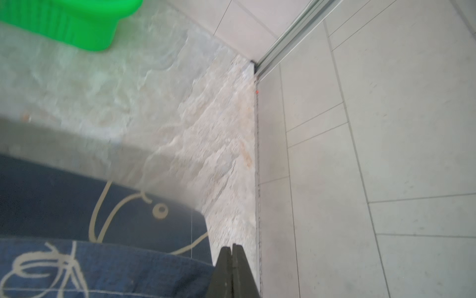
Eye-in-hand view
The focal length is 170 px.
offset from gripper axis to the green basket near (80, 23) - left by 7.0 inches / up by 5.1 inches
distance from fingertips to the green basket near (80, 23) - 11.0 inches
